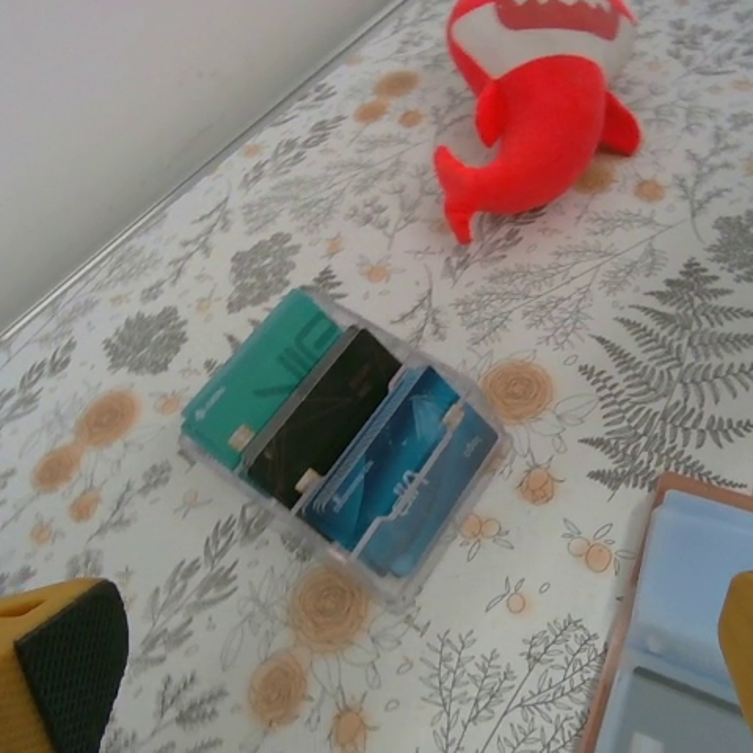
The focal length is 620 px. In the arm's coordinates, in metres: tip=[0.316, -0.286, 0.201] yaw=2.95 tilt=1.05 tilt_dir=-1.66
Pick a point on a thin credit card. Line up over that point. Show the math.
Thin credit card: at (322, 424)
Going straight down, the gripper lands at: (509, 727)
Offset right in the picture ≈ -0.071 m
Offset up in the picture ≈ 0.122 m
Picture right, in the arm's axes = (cos(yaw), sin(yaw)) = (cos(2.95), sin(2.95)) = (-0.982, 0.190)
Picture up, in the arm's axes = (-sin(yaw), cos(yaw)) = (-0.190, -0.982)
Move = offset right × picture right + offset up × picture up = -0.071 × (-0.982, 0.190) + 0.122 × (-0.190, -0.982) = (0.047, -0.133) m
Goal = tip + move = (0.316, -0.286) + (0.047, -0.133) = (0.363, -0.419) m
Distance to move = √(0.047² + (-0.133)²) = 0.141 m
Lined up before the move (within 0.02 m)? 0.141 ≥ 0.02, so no
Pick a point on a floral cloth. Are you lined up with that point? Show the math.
Floral cloth: at (719, 270)
Going straight down, the gripper lands at: (509, 727)
Offset right in the picture ≈ 0.144 m
Offset up in the picture ≈ 0.230 m
Picture right, in the arm's axes = (cos(yaw), sin(yaw)) = (cos(2.95), sin(2.95)) = (-0.982, 0.190)
Picture up, in the arm's axes = (-sin(yaw), cos(yaw)) = (-0.190, -0.982)
Move = offset right × picture right + offset up × picture up = 0.144 × (-0.982, 0.190) + 0.230 × (-0.190, -0.982) = (-0.185, -0.199) m
Goal = tip + move = (0.316, -0.286) + (-0.185, -0.199) = (0.131, -0.485) m
Distance to move = √((-0.185)² + (-0.199)²) = 0.272 m
Lined up (within 0.02 m)? 0.272 ≥ 0.02, so no
